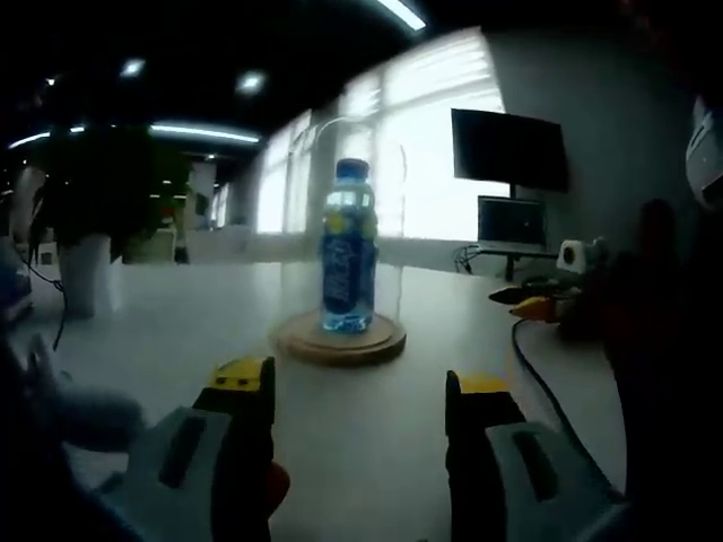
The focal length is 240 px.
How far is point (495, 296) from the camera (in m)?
0.33
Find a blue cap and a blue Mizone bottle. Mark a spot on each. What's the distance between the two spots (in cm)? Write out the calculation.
Blue cap: pixel (355, 168), depth ≈ 27.2 cm
Blue Mizone bottle: pixel (350, 217), depth ≈ 26.1 cm
Gap in the image plane ≈ 6.2 cm
Depth gap = 27.2 − 26.1 = 1.1 cm
Total distance = √(gap in the image plane² + depth gap²) = √(6.2² + 1.1²) = 6.3 cm
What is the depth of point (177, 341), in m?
0.21
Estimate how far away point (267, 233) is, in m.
3.55
